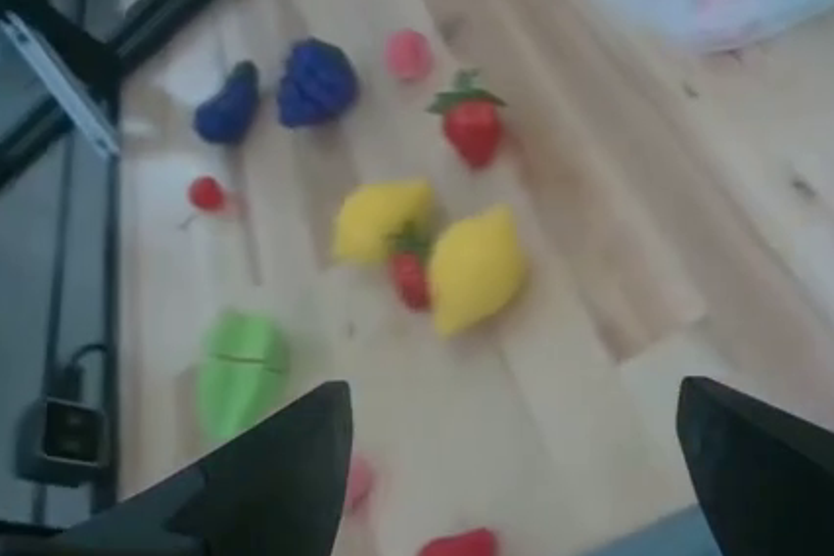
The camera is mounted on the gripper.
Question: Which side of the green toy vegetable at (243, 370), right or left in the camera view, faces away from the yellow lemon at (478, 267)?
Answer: Left.

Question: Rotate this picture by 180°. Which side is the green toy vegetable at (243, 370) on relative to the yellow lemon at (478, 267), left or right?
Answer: Right.

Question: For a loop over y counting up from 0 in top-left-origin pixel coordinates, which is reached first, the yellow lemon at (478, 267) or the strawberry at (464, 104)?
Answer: The strawberry.

